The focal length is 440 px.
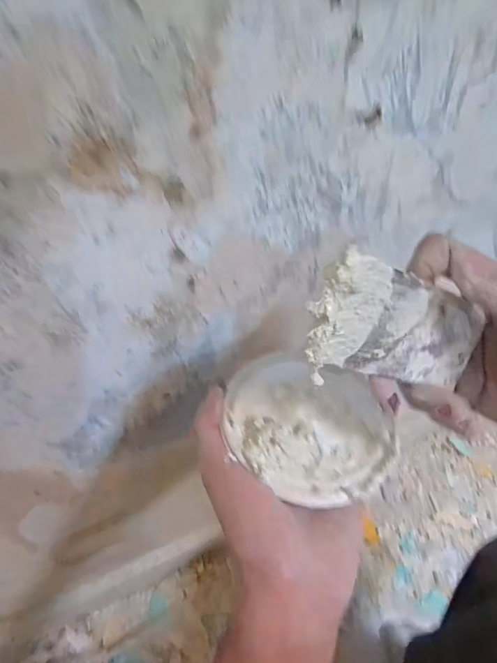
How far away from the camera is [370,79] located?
0.216 m

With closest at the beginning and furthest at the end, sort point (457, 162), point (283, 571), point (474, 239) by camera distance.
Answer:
point (283, 571) → point (457, 162) → point (474, 239)

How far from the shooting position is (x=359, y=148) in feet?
0.806

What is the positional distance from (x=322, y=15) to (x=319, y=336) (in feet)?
0.437

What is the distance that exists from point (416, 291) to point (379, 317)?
0.022 metres

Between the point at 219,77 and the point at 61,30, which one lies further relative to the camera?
the point at 219,77

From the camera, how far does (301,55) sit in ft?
0.625

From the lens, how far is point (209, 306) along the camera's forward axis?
292 millimetres

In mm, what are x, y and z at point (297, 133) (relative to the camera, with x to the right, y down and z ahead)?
(24, -99, 220)

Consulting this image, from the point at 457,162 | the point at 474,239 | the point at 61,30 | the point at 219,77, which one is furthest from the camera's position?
the point at 474,239

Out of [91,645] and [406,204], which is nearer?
[406,204]

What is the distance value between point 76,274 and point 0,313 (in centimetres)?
4.1

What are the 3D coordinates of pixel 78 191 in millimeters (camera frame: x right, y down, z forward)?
(-74, -61, 191)

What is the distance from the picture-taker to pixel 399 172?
0.911ft

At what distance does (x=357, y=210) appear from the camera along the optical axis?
0.287m

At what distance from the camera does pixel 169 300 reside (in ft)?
0.882

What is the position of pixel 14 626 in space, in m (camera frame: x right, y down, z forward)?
(-0.323, 0.407, 0.605)

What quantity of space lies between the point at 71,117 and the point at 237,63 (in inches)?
2.78

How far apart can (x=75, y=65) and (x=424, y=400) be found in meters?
0.208

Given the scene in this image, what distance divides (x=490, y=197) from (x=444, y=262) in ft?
0.588

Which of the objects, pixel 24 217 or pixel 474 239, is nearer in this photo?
pixel 24 217

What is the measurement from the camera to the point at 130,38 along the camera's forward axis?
6.13 inches

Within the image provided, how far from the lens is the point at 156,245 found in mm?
232
